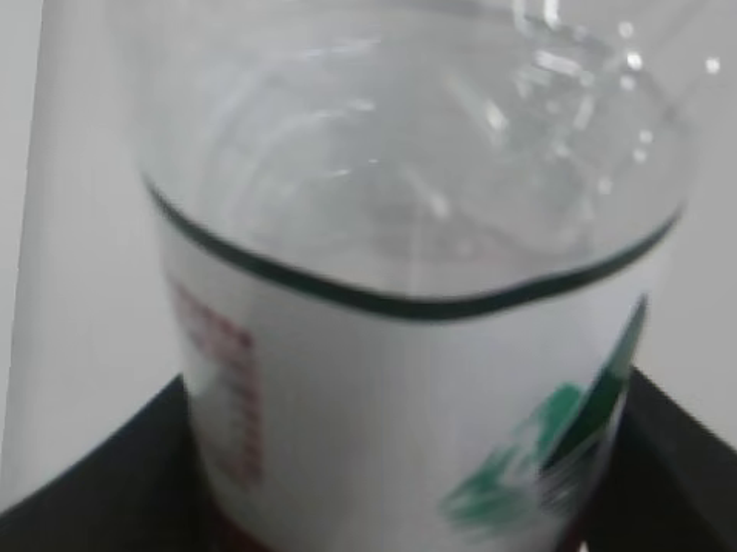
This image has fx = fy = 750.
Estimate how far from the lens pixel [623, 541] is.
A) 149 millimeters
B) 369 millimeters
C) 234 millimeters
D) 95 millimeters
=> D)
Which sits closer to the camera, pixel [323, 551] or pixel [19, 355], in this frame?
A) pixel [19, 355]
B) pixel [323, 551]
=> B)
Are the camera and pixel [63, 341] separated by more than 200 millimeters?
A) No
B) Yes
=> B)
